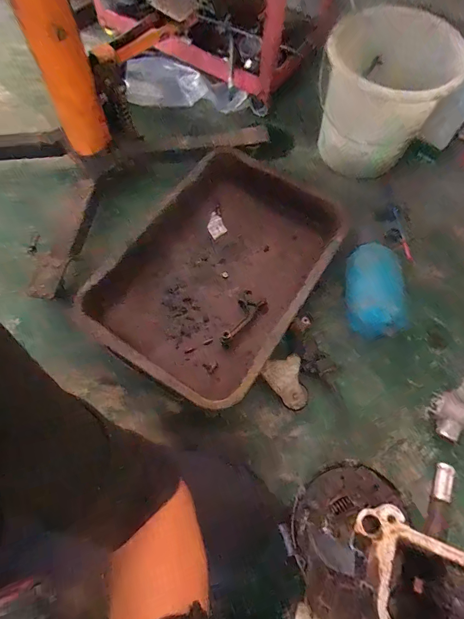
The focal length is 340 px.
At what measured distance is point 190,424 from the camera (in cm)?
74.8

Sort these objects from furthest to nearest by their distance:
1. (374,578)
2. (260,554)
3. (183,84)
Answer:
(183,84), (260,554), (374,578)

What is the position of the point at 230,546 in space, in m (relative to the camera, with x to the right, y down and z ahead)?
(-0.002, 0.466, 0.669)

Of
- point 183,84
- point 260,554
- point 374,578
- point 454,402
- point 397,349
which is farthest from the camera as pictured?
point 183,84

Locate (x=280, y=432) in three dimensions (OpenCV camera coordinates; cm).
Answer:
(10.6, 27.1, 74.8)

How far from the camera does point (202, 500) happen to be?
2.332 feet

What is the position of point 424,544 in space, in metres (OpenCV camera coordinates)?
(0.140, 0.171, 0.247)

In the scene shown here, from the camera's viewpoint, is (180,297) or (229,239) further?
(229,239)

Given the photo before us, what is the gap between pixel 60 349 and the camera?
682 mm

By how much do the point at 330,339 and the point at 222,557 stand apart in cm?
50.8

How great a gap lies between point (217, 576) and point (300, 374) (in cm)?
42.2

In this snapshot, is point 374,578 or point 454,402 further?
point 454,402

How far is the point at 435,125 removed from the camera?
0.948 meters

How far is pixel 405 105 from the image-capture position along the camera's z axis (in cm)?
77.9

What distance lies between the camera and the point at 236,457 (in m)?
0.740

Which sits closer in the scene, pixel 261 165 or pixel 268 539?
pixel 268 539

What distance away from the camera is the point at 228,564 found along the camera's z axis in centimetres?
65.3

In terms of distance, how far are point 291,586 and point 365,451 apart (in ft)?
0.940

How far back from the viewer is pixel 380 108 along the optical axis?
774 mm

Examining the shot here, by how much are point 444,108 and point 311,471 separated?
3.209 ft

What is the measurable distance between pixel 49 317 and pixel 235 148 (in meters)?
0.637

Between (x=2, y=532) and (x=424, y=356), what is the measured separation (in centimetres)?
96.3

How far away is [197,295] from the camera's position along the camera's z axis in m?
0.865
